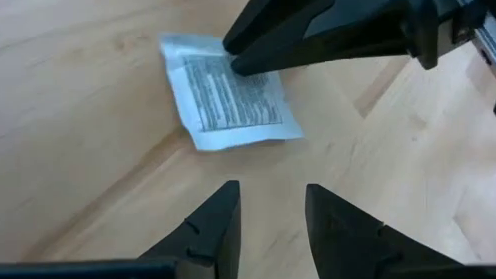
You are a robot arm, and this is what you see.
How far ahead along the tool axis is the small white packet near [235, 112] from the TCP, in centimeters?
The fingertips would come level with the small white packet near [235, 112] after a forward move of 3.6 cm.

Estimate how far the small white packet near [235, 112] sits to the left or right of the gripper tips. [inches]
In the left-right direction, the small white packet near [235, 112] is displaced from the claw by 0.6 in to the left.

